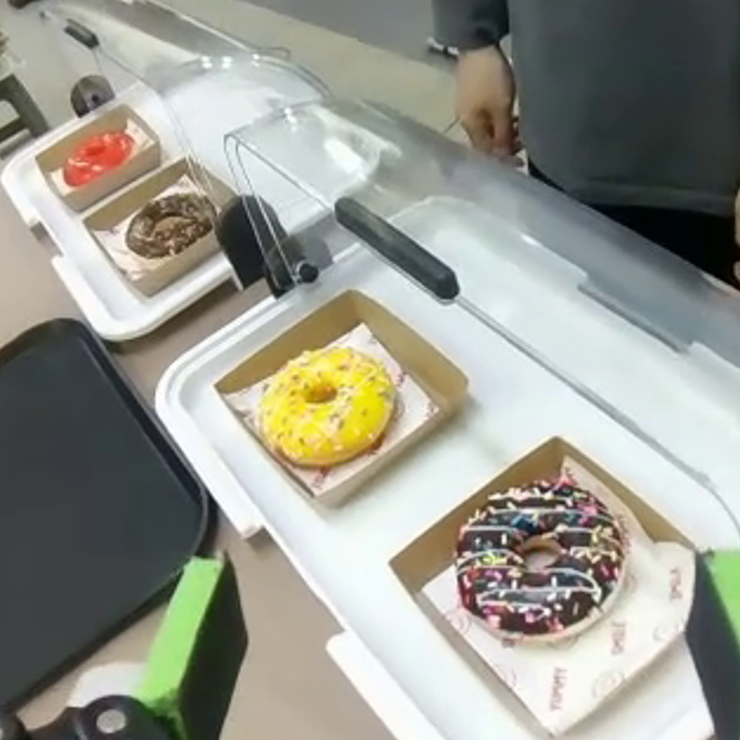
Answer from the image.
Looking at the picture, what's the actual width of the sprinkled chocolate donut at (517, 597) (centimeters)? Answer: approximately 9.1 centimeters
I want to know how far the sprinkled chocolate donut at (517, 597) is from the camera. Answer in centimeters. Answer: approximately 42.3 centimeters
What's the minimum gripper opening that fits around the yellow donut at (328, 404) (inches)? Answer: approximately 3.7 inches
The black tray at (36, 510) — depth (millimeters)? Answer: approximately 591 millimeters
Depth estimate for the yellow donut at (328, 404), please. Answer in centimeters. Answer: approximately 54.4 centimeters
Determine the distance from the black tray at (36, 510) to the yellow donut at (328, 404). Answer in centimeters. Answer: approximately 25.8 centimeters
